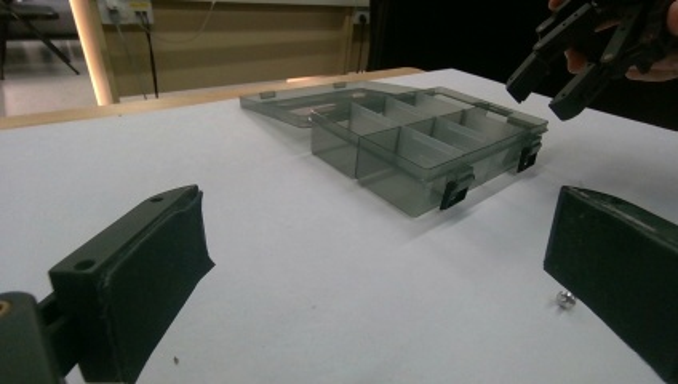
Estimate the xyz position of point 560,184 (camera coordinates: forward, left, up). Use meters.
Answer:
(0.320, -0.205, 0.007)

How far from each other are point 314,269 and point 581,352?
0.468 feet

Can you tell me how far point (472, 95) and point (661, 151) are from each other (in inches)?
9.66

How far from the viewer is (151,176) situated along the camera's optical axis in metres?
0.27

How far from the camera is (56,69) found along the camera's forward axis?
8.737 ft

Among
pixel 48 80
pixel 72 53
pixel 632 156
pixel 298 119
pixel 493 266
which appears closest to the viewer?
pixel 493 266

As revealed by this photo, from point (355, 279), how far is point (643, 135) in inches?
18.97

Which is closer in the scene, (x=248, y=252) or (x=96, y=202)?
(x=248, y=252)

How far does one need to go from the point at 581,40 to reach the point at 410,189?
21.1 centimetres

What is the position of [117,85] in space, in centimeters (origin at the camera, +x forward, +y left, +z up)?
(138.1, 88.8, 42.9)

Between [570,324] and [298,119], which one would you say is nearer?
[570,324]

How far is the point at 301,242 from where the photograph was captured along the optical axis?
0.726 ft

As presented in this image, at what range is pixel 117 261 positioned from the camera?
0.198ft

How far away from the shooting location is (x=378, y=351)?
16.2cm

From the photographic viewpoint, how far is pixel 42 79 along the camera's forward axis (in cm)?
245.7

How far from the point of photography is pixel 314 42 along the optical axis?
183.1 centimetres

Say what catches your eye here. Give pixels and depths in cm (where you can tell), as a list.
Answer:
- box [424,148]: 28.1 cm
- loose screw [563,298]

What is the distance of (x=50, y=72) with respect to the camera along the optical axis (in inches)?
101.57
